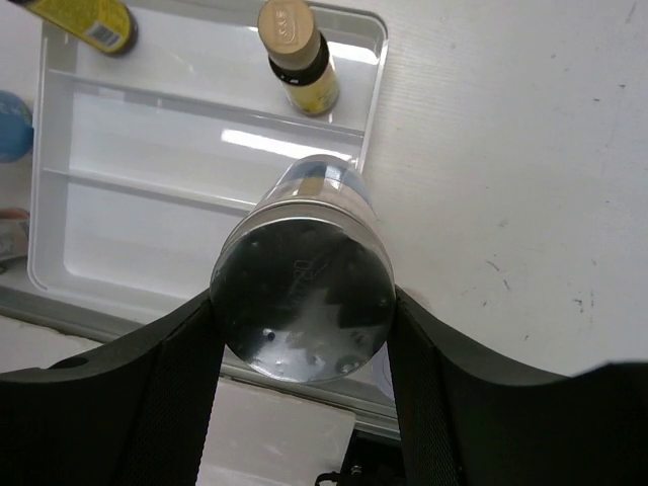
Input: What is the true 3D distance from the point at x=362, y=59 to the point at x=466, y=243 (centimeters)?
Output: Roughly 18.3 centimeters
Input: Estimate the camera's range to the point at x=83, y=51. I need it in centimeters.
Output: Roughly 34.3 centimeters
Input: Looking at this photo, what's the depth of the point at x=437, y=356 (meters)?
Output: Roughly 0.083 meters
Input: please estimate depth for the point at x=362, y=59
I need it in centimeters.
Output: Roughly 33.1 centimeters
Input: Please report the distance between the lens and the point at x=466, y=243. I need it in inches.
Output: Roughly 14.0 inches
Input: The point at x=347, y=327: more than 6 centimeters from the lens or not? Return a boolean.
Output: True
